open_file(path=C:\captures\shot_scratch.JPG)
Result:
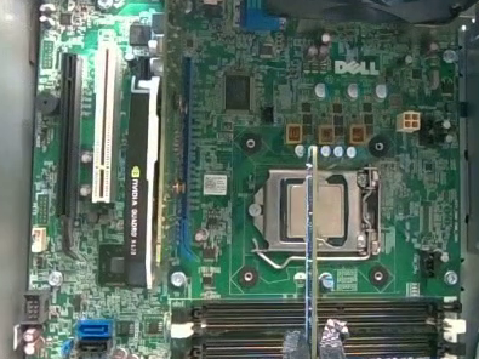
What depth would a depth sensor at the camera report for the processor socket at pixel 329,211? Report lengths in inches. 10.6 in
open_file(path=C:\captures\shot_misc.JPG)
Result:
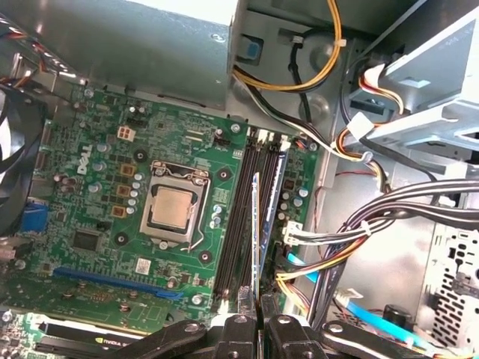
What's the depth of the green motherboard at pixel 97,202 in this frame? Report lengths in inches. 10.2 in
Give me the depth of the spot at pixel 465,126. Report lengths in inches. 6.3 in
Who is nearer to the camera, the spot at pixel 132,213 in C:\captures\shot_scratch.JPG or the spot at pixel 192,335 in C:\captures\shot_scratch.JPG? the spot at pixel 132,213 in C:\captures\shot_scratch.JPG
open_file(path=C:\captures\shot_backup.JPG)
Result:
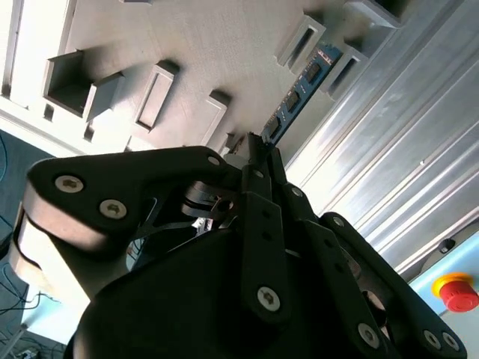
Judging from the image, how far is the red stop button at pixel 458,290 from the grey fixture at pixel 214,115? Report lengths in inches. 10.6 in
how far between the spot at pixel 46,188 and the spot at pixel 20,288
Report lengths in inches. 89.3 in
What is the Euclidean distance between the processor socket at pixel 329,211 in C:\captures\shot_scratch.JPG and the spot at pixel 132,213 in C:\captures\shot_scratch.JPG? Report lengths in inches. 4.5 in
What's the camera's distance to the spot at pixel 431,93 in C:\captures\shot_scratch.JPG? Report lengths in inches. 10.9 in
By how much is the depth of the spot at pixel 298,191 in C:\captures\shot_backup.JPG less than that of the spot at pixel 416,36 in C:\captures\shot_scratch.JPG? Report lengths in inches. 5.7 in
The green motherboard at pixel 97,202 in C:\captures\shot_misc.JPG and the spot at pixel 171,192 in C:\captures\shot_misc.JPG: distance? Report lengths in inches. 2.6 in
